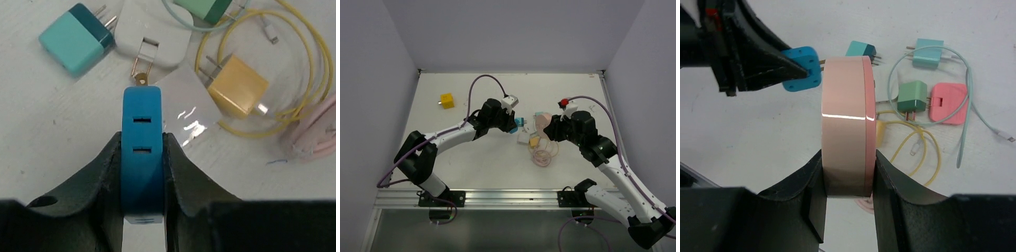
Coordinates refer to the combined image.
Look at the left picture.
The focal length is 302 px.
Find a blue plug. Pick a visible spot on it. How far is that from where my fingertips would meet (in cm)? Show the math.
Where the fingertips would meet: pixel (146, 136), depth: about 14.8 cm
Blue plug: pixel (143, 111), depth: about 12.4 cm
Ahead = object depth - fingertip depth = 12.4 - 14.8 = -2.4 cm
Right of the fingertips: about 0.0 cm
Down from the fingertips: about -1.4 cm
Straight-line distance = sqrt(ahead^2 + right^2 + down^2) = sqrt((-2.4)^2 + 0.0^2 + (-1.4)^2) = 2.8 cm
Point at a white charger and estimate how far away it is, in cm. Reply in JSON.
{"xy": [152, 32], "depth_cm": 26.1}
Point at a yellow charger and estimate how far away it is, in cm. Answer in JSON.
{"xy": [238, 84], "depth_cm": 25.7}
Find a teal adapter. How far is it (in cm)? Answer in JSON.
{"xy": [74, 38], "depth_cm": 23.2}
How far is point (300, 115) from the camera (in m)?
0.300
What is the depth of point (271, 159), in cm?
28.9
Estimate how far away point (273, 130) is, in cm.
29.4
